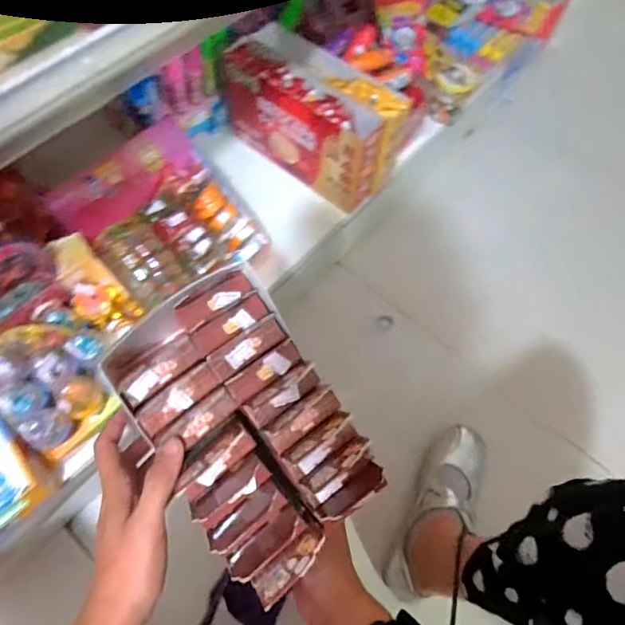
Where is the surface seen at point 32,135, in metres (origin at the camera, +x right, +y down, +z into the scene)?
(-0.194, -0.123, 0.343)

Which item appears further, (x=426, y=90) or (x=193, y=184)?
(x=426, y=90)

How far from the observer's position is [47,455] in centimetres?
57.0

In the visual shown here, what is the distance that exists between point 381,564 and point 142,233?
0.551m

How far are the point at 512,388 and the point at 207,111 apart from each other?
675 mm

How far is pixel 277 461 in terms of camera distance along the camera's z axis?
0.376 m

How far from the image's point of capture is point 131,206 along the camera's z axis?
62.2 centimetres

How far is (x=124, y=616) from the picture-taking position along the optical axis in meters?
0.322

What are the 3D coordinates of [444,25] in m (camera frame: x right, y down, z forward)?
(0.210, -0.458, 0.790)

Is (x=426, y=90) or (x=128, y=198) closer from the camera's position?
(x=128, y=198)

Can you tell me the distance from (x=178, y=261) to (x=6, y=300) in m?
0.189

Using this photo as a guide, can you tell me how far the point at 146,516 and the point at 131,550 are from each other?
0.87 inches

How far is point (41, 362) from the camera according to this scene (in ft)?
1.740

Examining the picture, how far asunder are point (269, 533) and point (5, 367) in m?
0.353

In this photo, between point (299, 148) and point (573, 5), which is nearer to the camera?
point (299, 148)

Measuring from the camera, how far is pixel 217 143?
32.24 inches

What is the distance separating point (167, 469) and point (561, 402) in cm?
69.2

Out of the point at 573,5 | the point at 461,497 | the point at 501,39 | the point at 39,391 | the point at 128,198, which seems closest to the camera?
the point at 39,391

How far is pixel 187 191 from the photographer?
0.633 metres

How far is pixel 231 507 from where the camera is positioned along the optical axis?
1.197ft

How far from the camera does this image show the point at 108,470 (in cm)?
38.1

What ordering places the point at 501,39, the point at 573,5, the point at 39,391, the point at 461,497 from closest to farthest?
1. the point at 39,391
2. the point at 461,497
3. the point at 501,39
4. the point at 573,5

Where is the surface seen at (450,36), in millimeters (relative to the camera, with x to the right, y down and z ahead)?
(222, -445, 800)
